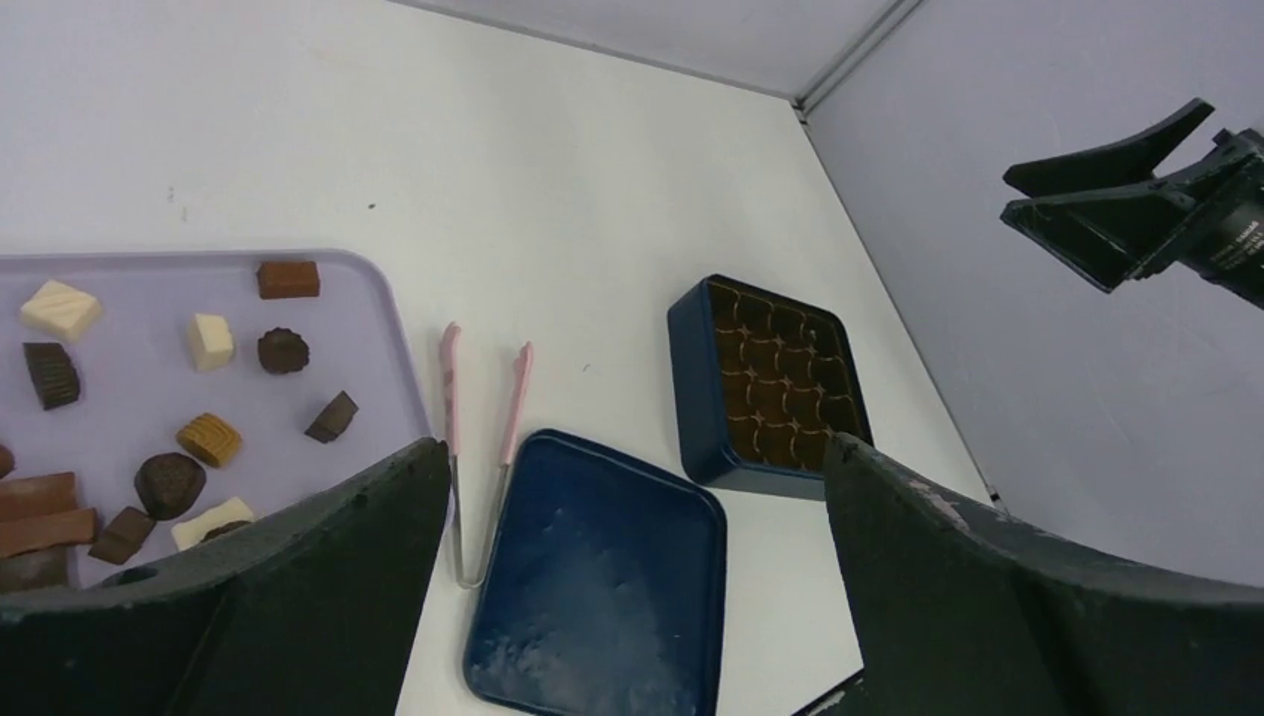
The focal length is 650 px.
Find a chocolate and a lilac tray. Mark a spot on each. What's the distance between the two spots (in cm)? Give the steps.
Chocolate: at (169, 481), depth ≈ 33.2 cm
Lilac tray: at (94, 439), depth ≈ 33.6 cm
Gap across the image ≈ 4.7 cm
Depth gap = 33.6 - 33.2 = 0.4 cm
Total distance = √(gap across the image² + depth gap²) = √(4.7² + 0.4²) = 4.7 cm
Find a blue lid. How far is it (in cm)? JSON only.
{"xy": [598, 618], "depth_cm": 44.5}
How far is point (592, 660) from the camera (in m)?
0.429
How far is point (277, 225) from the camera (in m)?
0.446
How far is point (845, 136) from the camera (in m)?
0.990
